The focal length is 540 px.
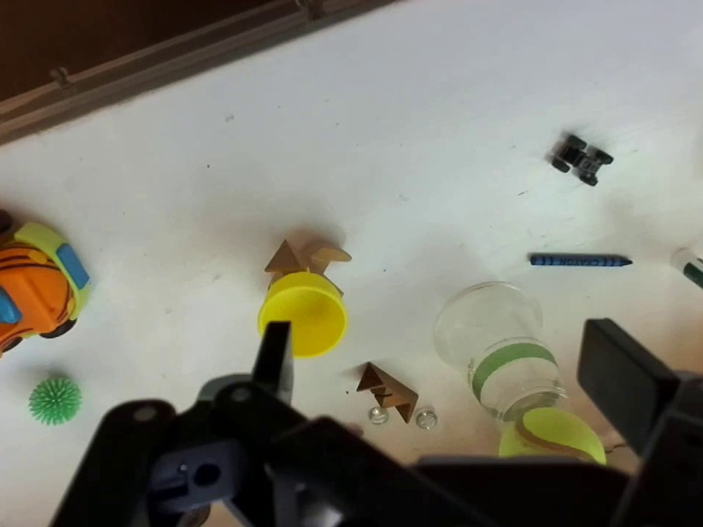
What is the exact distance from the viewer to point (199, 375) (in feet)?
1.52

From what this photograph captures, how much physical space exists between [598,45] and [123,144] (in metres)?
0.33

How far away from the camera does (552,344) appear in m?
0.48

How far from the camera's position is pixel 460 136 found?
38.5cm

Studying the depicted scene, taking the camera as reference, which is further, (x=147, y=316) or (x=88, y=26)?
(x=88, y=26)

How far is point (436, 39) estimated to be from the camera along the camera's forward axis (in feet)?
1.16

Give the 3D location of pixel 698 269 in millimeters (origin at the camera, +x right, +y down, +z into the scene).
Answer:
(270, 4, 428)

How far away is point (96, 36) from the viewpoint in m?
1.10

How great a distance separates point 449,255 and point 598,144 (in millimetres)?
133

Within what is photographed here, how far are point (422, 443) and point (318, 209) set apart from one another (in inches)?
10.55

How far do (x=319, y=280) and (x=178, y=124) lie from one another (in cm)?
14.2

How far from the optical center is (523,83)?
0.37 metres

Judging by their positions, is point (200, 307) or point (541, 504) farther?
point (200, 307)

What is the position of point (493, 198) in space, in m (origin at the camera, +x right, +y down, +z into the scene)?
(0.107, -0.049, 0.411)

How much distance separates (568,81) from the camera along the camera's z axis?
374 mm

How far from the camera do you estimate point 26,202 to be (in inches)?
14.75

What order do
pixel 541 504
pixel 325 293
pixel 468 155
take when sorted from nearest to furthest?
pixel 541 504 < pixel 325 293 < pixel 468 155

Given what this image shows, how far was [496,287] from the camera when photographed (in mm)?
449

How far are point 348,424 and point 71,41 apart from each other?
1032 mm

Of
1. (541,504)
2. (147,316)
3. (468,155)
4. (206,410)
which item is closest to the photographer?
(541,504)

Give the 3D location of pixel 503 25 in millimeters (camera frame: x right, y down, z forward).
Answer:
(98, -154, 353)

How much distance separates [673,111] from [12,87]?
4.106 feet

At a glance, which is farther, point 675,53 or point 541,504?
point 675,53
